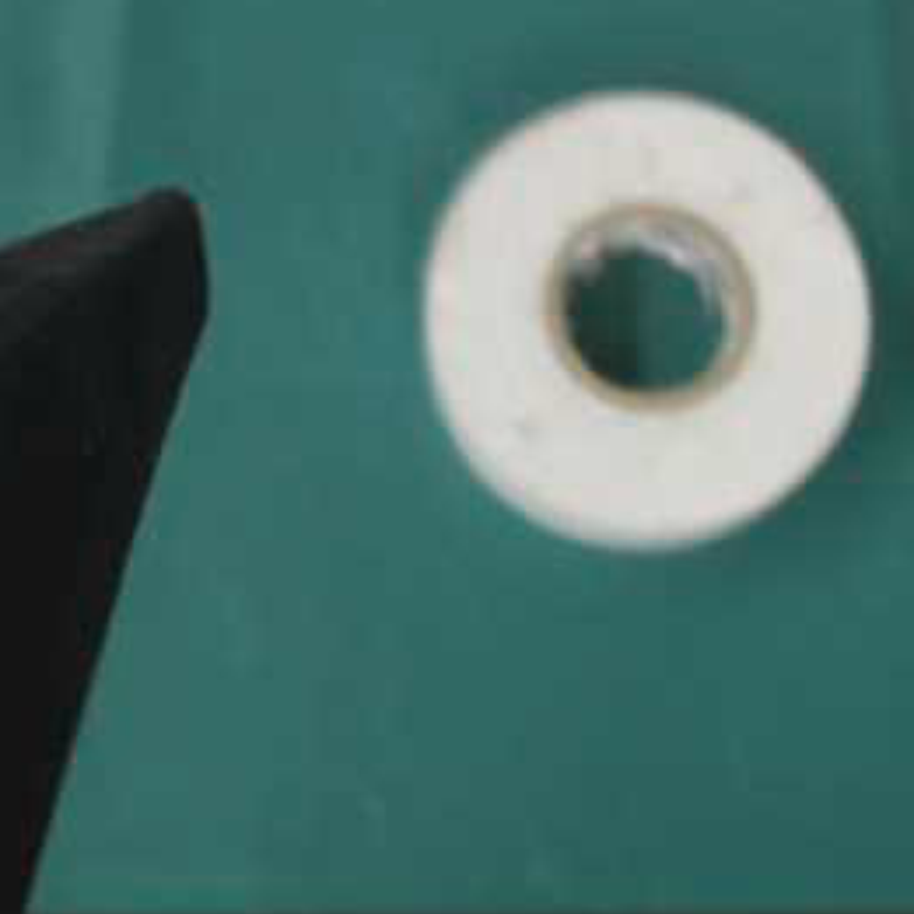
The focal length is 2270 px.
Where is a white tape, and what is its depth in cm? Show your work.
Pixel: (646, 316)
Endpoints: (647, 96), (647, 548)
Size in pixels = 548 - 96 = 452 px
True size ~ 7.7 cm
Depth = focal length * true size / size in pixels = 2270 * 7.7 / 452 = 38.7 cm
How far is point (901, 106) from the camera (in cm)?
41.1
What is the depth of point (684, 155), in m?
0.39
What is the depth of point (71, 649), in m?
0.13
